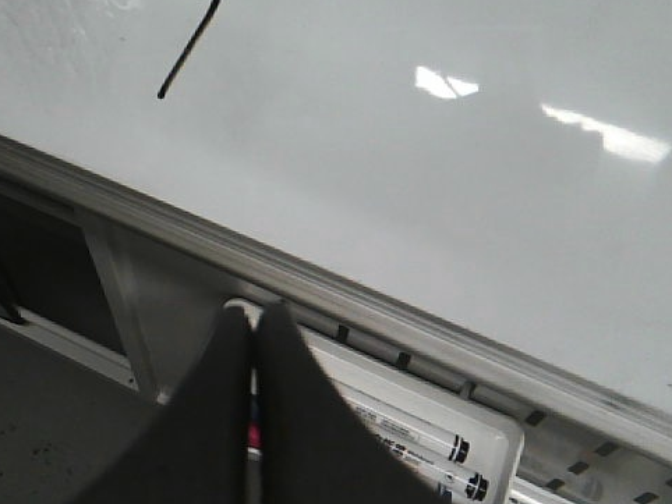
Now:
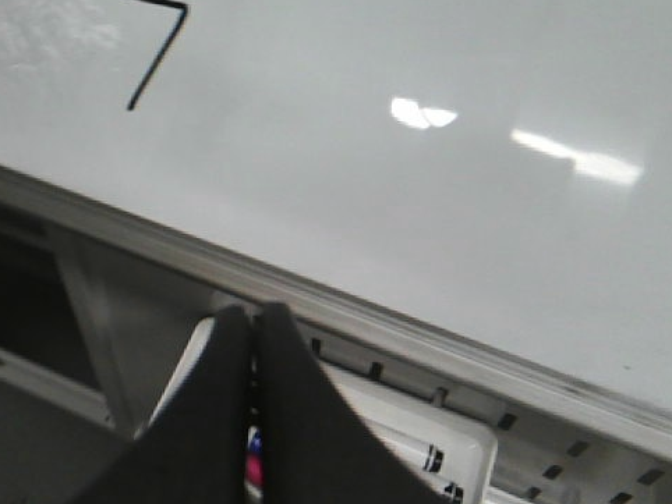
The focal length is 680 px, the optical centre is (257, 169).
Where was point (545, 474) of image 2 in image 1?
[571, 468]
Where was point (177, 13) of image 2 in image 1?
[208, 0]
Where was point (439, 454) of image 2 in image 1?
[465, 444]
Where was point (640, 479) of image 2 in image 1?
[668, 482]
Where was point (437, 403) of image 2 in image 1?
[464, 395]
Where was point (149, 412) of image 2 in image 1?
[173, 380]
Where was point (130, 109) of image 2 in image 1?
[160, 97]
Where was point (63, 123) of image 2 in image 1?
[92, 109]
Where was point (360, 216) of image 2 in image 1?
[396, 218]
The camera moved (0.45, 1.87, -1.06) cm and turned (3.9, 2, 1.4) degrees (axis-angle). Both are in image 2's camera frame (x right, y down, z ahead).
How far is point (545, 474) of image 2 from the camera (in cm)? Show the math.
In image 1: (571, 468)
Lens distortion: small
With the camera's turn undone = (571, 468) rotated by (-3.9, -2, -1.4) degrees = (560, 512)
Shift in y = 512 - 474 = 38 px
Pixels from centre = 512 - 169 = 343 px
Depth = (focal length * move down - pixels from centre * move ahead) / shift = (680 * 1.87 - 343 * (-1.06)) / 38 = (1271.6 - (-363.58)) / 38 = 1635.18 / 38 = 43.0 cm
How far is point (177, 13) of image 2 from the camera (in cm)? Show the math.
In image 1: (208, 0)
Lens distortion: small
With the camera's turn undone = (208, 0) rotated by (-3.9, -2, -1.4) degrees = (181, 49)
Shift in y = 49 - 13 = 36 px
Pixels from centre = 49 - 169 = -120 px
Depth = (focal length * move down - pixels from centre * move ahead) / shift = (680 * 1.87 - (-120) * (-1.06)) / 36 = (1271.6 - 127.2) / 36 = 1144.4 / 36 = 31.8 cm
